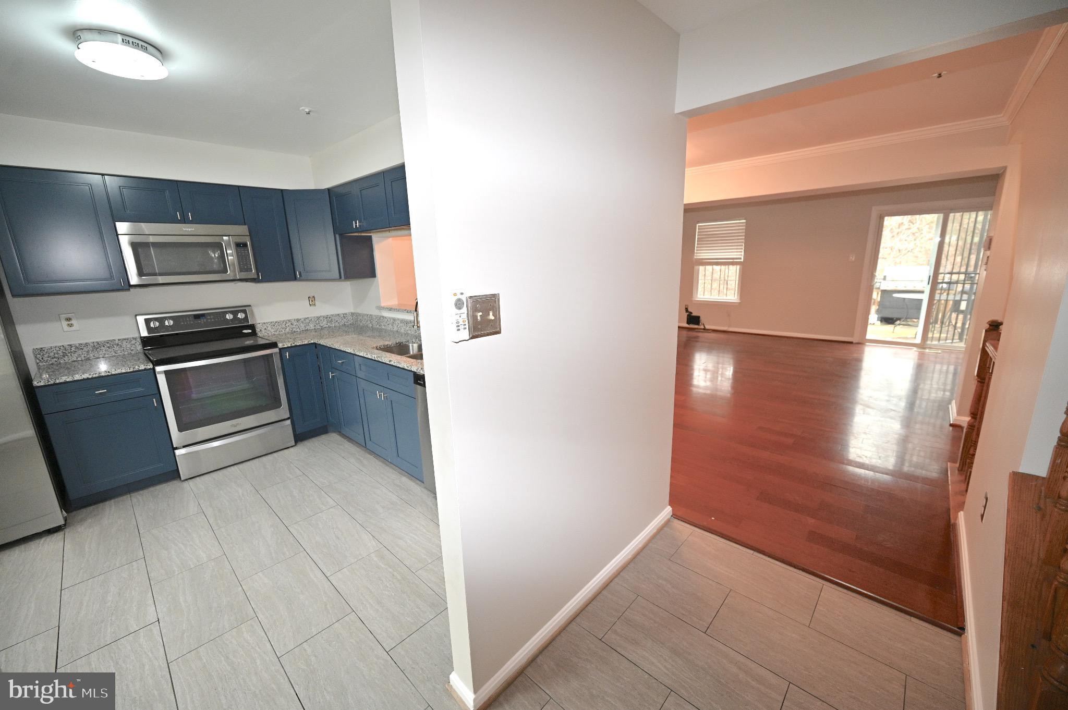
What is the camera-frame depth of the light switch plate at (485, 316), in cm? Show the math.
Opposite edges: (483, 294), (483, 336)
Physical size across the view: about 12.8 cm
Size in pixels = 336 - 294 = 42 px
Focal length: about 410 px
Depth = focal length * physical size / size in pixels = 410 * 12.8 / 42 = 125.0 cm
